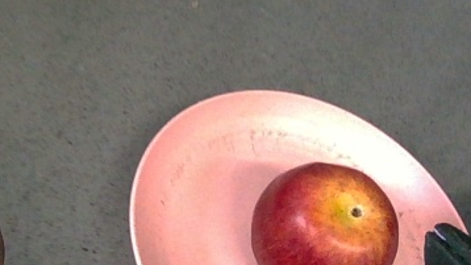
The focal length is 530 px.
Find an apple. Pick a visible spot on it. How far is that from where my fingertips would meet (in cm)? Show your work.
Where the fingertips would meet: at (207, 239), depth ~ 10.2 cm
Apple: at (324, 219), depth ~ 27.7 cm
Ahead = object depth - fingertip depth = 27.7 - 10.2 = 17.5 cm
Right of the fingertips ~ 7.7 cm
Down from the fingertips ~ 2.6 cm
Distance = sqrt(ahead**2 + right**2 + down**2) = sqrt(17.5**2 + 7.7**2 + 2.6**2) = 19.3 cm
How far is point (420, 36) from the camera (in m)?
0.55
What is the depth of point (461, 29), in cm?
57.3
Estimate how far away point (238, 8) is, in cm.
51.6
